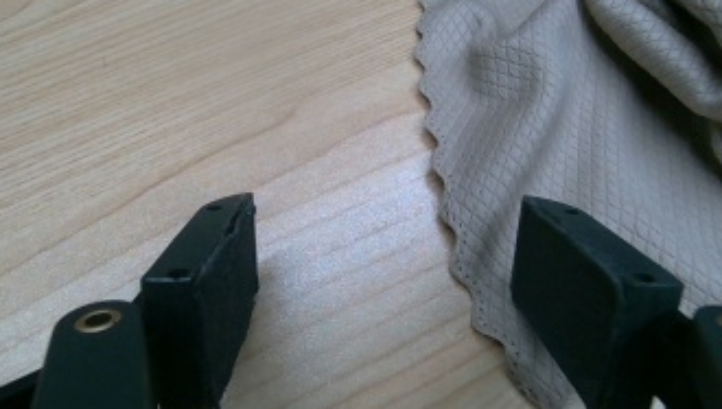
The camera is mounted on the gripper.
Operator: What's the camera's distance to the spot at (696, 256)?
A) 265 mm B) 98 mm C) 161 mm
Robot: B
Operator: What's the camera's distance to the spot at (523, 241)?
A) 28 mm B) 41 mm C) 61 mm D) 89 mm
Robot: D
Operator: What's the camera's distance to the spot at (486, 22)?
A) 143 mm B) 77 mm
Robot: A
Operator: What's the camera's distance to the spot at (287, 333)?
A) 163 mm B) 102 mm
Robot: B
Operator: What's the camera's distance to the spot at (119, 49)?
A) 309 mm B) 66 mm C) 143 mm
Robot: C
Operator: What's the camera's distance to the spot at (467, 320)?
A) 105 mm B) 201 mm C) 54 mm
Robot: A
